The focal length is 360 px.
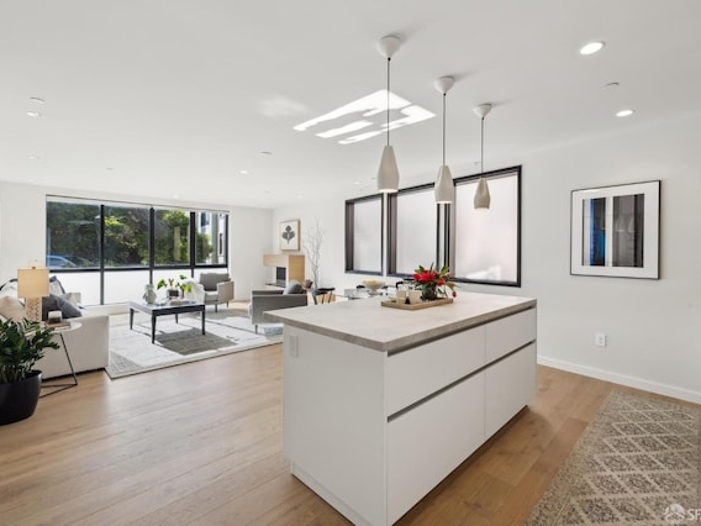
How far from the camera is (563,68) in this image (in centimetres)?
227

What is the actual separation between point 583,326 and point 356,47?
138 inches

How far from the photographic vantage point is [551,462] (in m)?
2.23

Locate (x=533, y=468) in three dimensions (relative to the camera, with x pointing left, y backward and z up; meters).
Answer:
(-1.11, -2.17, -1.25)

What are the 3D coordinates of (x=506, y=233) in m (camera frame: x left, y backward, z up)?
(-1.95, -4.46, 0.36)

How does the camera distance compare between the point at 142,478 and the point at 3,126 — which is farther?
the point at 3,126

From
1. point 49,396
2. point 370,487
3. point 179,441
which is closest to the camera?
point 370,487

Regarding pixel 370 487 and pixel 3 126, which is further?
pixel 3 126

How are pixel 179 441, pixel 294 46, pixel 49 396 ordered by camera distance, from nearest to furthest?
pixel 294 46
pixel 179 441
pixel 49 396

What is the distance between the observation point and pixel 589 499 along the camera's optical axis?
74.5 inches

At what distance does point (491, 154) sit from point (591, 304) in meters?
1.97

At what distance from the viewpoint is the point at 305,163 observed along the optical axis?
472cm

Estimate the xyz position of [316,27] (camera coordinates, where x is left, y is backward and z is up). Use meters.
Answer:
(0.18, -1.88, 1.23)

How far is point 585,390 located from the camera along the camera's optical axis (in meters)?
3.35

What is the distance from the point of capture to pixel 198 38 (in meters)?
1.99

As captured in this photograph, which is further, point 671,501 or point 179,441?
point 179,441

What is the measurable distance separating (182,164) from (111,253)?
150 inches

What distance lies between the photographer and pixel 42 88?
256cm

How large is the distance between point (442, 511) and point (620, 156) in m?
3.53

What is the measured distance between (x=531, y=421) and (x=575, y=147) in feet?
9.12

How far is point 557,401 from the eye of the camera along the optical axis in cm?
312

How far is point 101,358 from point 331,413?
3.41 meters

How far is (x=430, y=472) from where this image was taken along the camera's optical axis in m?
1.85
